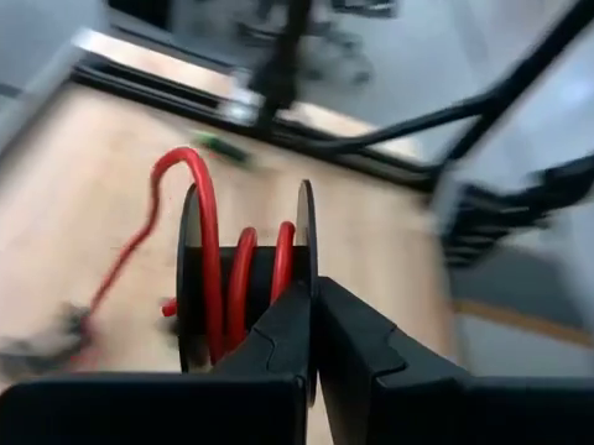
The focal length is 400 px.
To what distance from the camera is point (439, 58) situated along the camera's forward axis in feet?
11.14

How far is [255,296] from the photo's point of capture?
0.12m

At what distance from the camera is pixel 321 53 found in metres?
2.79

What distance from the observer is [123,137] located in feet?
2.21

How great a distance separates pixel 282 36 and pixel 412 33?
334.7 cm

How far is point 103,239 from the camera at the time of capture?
0.55 metres

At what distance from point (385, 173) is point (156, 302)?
52.7cm

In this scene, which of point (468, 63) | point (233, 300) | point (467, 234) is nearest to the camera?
point (233, 300)

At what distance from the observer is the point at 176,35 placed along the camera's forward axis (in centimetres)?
241.3

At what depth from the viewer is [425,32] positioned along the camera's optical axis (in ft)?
11.89

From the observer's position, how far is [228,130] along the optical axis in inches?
30.32

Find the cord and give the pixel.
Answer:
(139, 242)

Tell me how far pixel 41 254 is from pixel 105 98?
346 millimetres

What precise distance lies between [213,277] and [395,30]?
3.83 meters

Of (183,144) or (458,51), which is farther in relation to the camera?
(458,51)

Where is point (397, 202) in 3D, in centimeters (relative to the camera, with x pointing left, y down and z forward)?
(-20.0, -4.1, 81.5)

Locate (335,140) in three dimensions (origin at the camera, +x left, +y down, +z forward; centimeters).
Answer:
(-7.7, -16.5, 81.2)

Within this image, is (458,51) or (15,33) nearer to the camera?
(15,33)
